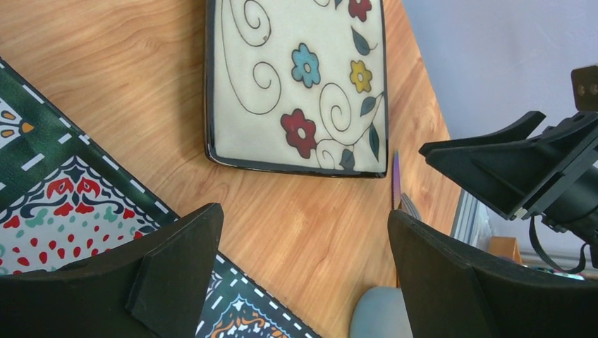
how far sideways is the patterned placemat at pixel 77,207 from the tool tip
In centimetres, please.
10.0 centimetres left.
